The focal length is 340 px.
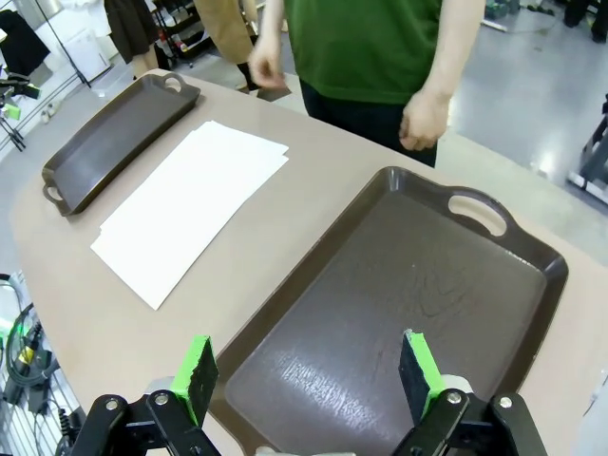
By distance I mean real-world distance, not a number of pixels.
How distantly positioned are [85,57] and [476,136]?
4121mm

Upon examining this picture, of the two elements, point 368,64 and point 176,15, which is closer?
point 368,64

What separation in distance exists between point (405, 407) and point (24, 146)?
450.4cm

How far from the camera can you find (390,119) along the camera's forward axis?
0.675 meters

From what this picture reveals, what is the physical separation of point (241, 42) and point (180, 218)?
70.25 inches

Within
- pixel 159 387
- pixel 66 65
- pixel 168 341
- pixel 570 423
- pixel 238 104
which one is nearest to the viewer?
pixel 159 387

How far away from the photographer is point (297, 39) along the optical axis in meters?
0.601

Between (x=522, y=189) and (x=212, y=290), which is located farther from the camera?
(x=522, y=189)

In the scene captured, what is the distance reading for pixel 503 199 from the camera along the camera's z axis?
57.87 inches

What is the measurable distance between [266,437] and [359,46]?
605mm

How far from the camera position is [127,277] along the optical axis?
47.4cm

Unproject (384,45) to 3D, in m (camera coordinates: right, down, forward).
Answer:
(0.134, -0.335, 0.516)

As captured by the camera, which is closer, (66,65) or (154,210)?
(154,210)

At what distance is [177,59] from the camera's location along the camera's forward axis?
9.079 ft

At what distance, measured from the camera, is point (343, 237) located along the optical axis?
0.432 meters

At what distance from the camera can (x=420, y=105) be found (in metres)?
0.506

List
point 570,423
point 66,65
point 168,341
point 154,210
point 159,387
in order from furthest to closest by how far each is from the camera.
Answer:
1. point 66,65
2. point 154,210
3. point 168,341
4. point 570,423
5. point 159,387

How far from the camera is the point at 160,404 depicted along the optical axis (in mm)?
88

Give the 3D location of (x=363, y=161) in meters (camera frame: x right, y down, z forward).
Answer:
(0.086, -0.119, 0.508)

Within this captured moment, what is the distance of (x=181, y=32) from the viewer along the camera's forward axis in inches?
104.47

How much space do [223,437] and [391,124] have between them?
647 millimetres

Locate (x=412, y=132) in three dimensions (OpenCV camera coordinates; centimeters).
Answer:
(17.5, -17.6, 52.9)

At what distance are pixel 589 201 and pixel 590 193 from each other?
0.210ft
